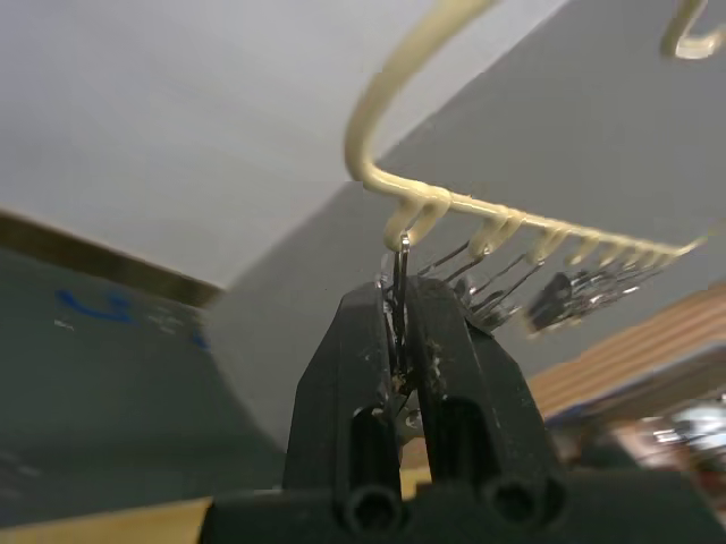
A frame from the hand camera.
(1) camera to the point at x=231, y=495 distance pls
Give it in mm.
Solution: The depth is 60 mm.
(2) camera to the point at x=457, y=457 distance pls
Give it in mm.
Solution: The depth is 63 mm.
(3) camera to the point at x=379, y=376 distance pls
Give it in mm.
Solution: The depth is 68 mm.
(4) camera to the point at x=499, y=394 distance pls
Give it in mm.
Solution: The depth is 67 mm.
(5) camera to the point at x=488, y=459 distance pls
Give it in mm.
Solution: The depth is 62 mm.
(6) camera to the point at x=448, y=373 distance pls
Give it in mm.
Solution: The depth is 67 mm.
